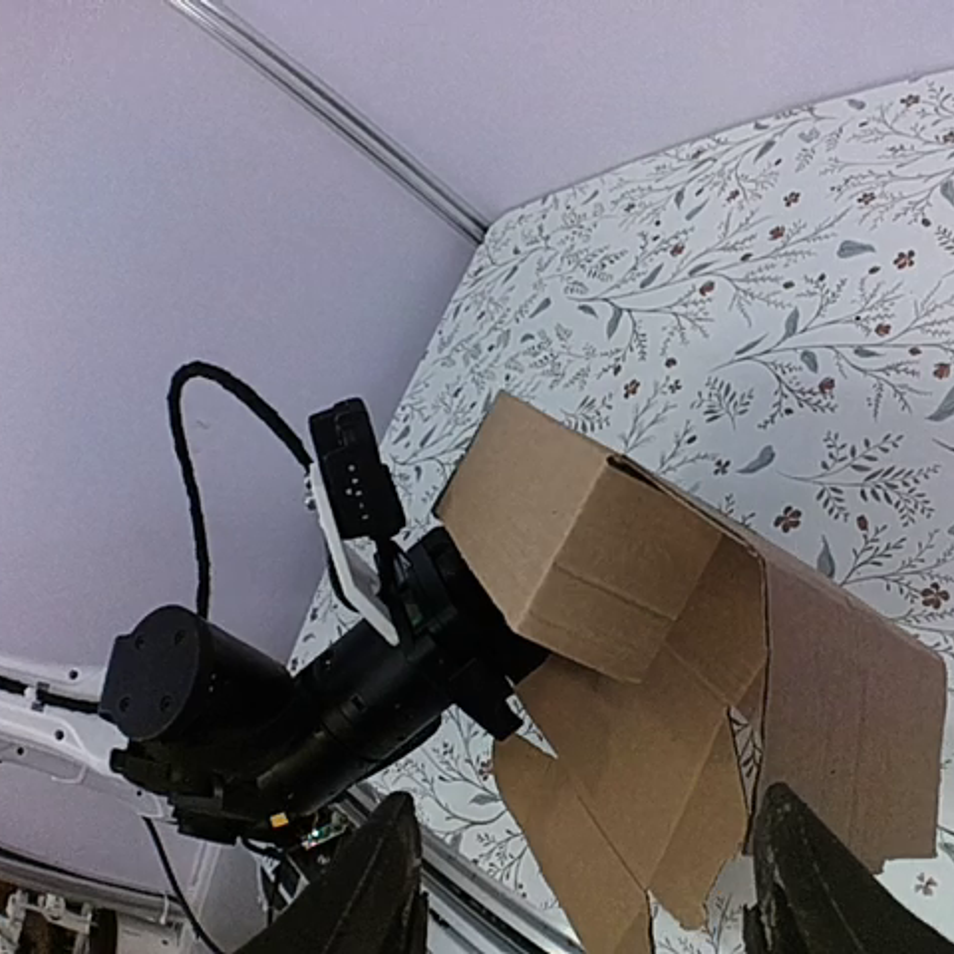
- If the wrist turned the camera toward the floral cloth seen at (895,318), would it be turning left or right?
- right
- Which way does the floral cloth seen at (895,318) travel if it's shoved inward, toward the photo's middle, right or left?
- left
